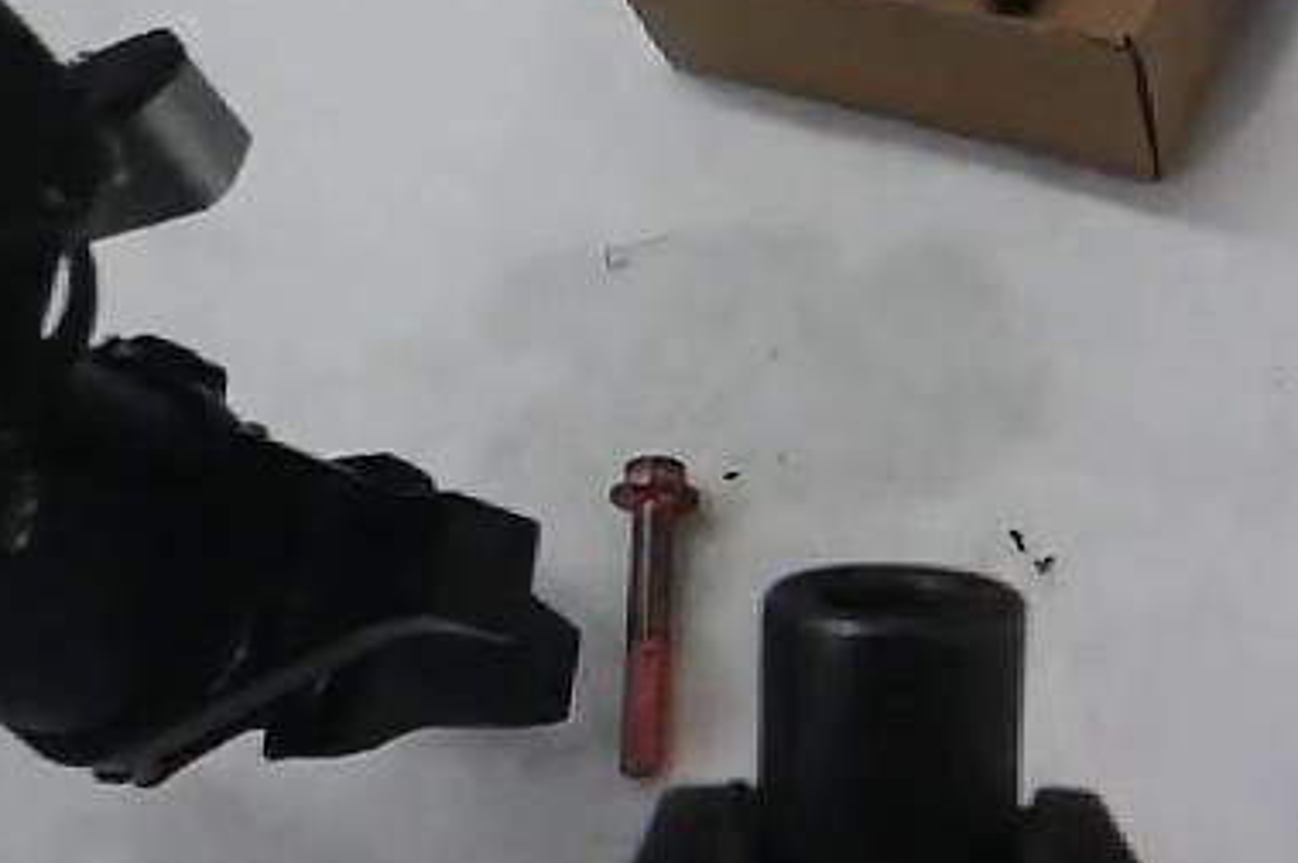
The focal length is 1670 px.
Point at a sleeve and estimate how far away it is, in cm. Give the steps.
Position in the image: (892, 690)
Endpoints: (763, 843), (1016, 853)
Apparent span = √((1016 − 763)² + (853 − 843)²) = 253 px
True span ≈ 1.6 cm
Distance = focal length × true span ÷ apparent span = 1670 × 1.6 ÷ 253 = 10.6 cm
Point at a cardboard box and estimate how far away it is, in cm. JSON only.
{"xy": [895, 42], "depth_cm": 41.2}
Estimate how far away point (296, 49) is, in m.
0.514
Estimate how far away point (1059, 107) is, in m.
0.403
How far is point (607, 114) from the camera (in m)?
0.470
